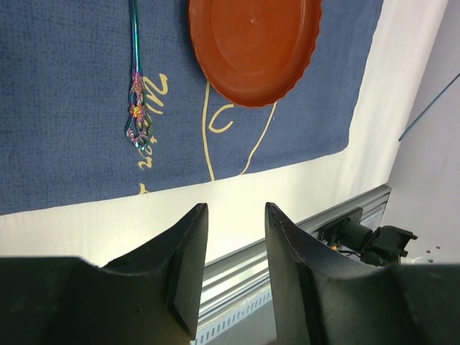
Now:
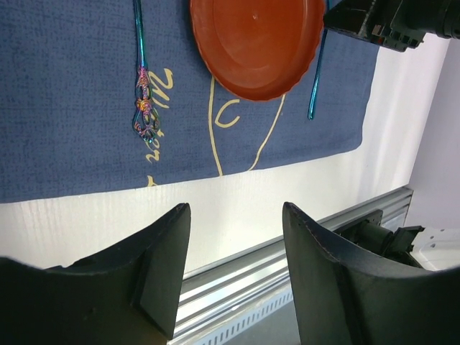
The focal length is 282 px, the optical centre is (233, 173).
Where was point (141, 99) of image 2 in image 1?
[135, 105]
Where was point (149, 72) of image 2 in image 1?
[144, 78]
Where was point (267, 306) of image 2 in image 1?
[252, 304]
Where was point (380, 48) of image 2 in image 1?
[370, 53]
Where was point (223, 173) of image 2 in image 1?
[215, 178]
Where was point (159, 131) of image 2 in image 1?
[153, 137]
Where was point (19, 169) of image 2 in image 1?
[4, 181]
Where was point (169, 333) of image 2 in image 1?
on the gripper
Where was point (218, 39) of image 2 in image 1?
[214, 43]
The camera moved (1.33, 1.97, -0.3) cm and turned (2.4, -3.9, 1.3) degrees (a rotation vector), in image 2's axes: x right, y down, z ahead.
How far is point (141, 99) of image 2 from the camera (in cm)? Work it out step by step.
In image 1: (135, 105)
Lens distortion: small
Corrected for the turn = (135, 105) rotated by (-2.4, 3.9, -1.3) degrees = (155, 121)
Parallax in y = 121 - 99 = 22 px
Pixels from centre = 121 - 173 = -52 px
Depth = (focal length * move down - pixels from centre * move ahead) / parallax = (282 * 1.97 - (-52) * (-0.3)) / 22 = (555.54 - 15.6) / 22 = 539.94 / 22 = 24.5 cm
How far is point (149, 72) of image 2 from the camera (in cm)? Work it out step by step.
In image 1: (144, 78)
Lens distortion: small
Corrected for the turn = (144, 78) rotated by (-2.4, 3.9, -1.3) degrees = (164, 94)
Parallax in y = 94 - 72 = 22 px
Pixels from centre = 94 - 173 = -79 px
Depth = (focal length * move down - pixels from centre * move ahead) / parallax = (282 * 1.97 - (-79) * (-0.3)) / 22 = (555.54 - 23.7) / 22 = 531.84 / 22 = 24.2 cm
